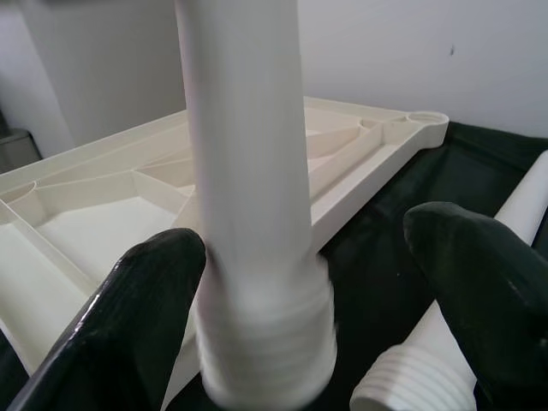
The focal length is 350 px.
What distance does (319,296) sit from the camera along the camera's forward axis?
0.104 meters

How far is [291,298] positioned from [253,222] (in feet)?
0.081

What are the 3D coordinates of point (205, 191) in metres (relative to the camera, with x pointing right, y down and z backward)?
(-0.019, -0.003, -0.096)

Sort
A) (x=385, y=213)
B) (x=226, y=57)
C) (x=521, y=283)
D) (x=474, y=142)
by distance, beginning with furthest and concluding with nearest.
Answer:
(x=474, y=142) → (x=385, y=213) → (x=226, y=57) → (x=521, y=283)

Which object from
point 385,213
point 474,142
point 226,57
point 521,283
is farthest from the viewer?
point 474,142

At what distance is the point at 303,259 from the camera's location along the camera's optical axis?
102mm

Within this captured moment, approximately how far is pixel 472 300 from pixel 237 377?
0.211 ft

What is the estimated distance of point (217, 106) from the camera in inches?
3.44

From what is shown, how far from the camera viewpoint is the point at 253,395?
3.81 inches

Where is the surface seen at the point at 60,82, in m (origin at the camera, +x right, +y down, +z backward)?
(-0.557, -0.310, -0.894)

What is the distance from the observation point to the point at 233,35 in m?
0.082

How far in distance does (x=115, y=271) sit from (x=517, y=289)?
7.5 centimetres

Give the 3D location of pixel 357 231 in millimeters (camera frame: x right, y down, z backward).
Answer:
(79, 29, -331)

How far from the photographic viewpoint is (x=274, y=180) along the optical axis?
9.4 cm

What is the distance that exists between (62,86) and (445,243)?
3.475 ft

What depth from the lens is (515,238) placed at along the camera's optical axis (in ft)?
0.232

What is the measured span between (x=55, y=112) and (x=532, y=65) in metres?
1.050

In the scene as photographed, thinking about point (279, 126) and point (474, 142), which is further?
point (474, 142)

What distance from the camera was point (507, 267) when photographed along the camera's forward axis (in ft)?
0.209

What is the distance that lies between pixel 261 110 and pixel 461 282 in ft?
0.202

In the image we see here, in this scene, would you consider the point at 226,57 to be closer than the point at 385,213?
Yes

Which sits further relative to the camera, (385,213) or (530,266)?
(385,213)

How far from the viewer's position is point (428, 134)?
0.478m
